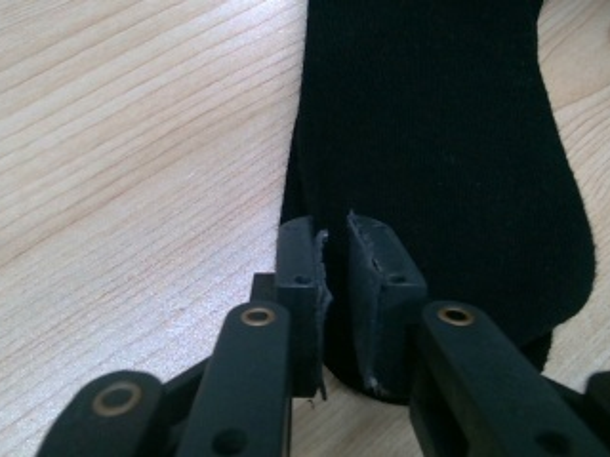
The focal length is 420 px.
From this vantage point, how far off is the spot at (x=92, y=59), in cm? Number only. Answer: 15.2
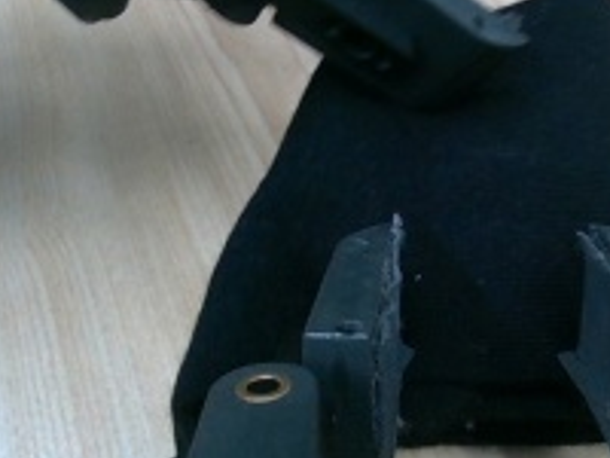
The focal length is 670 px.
From this vantage point, how far off is the spot at (x=7, y=346), in cm? Number only. Answer: 16.7
